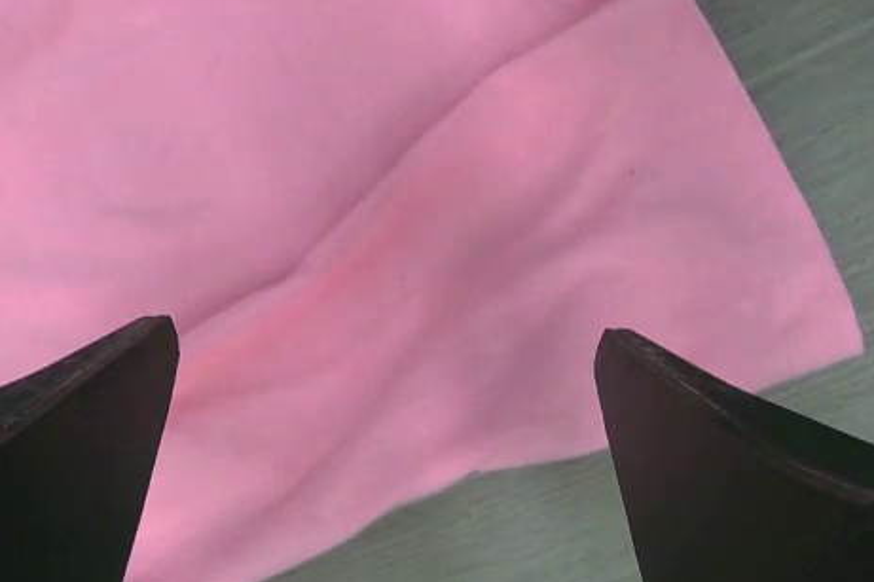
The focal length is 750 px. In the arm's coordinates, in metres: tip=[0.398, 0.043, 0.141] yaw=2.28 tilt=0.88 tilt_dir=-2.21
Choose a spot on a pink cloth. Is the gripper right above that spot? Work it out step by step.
Pink cloth: pixel (313, 82)
Spot straight below the gripper: (478, 298)
Gap right in the image ≈ -0.064 m
Gap up in the image ≈ 0.083 m
Image right, in the arm's axes = (cos(yaw), sin(yaw)) = (cos(2.28), sin(2.28)) = (-0.651, 0.759)
Image up, in the arm's axes = (-sin(yaw), cos(yaw)) = (-0.759, -0.651)
Move = gap right · image right + gap up · image up = -0.064 · (-0.651, 0.759) + 0.083 · (-0.759, -0.651) = (-0.021, -0.103) m
New position = tip + move = (0.398, 0.043) + (-0.021, -0.103) = (0.377, -0.060) m
Distance to move = √((-0.021)² + (-0.103)²) = 0.105 m
Lined up (within 0.02 m)? 0.105 ≥ 0.02, so no
